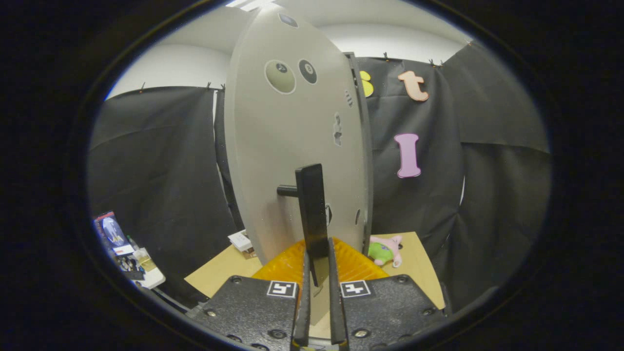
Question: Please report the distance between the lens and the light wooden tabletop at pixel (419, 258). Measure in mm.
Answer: 584

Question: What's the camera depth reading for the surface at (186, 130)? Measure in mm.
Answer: 871

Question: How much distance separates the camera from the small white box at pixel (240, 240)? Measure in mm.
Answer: 736

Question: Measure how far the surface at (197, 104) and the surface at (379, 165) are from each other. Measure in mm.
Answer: 1537

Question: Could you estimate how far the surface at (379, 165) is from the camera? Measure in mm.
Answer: 936

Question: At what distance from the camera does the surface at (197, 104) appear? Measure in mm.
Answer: 899

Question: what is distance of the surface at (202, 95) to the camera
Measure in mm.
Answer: 915

